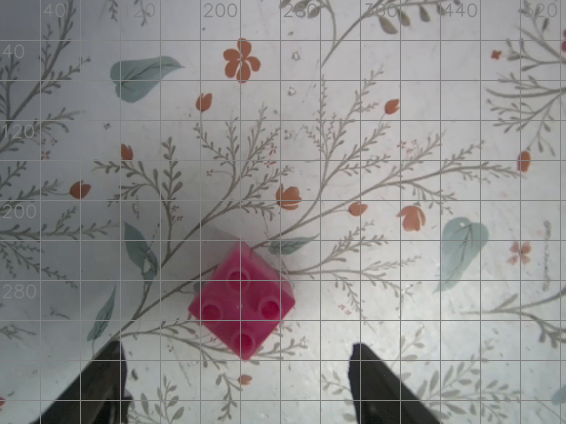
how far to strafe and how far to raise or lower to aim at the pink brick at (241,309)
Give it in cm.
left by 0.2, up by 0.3
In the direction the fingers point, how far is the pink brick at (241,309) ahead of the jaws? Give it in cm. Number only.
1.8
